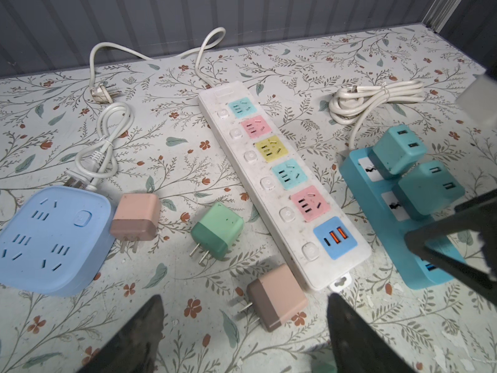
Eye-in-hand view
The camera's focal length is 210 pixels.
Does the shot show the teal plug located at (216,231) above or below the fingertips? above
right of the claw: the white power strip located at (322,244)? yep
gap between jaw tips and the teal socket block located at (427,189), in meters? 0.214 m
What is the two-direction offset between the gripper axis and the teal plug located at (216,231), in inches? left 1.1 in, then down 2.0 in
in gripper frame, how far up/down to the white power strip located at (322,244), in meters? down 0.057 m
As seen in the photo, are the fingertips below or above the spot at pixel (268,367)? above
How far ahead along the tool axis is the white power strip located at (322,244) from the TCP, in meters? 0.104 m
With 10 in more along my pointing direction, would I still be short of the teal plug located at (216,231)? nope
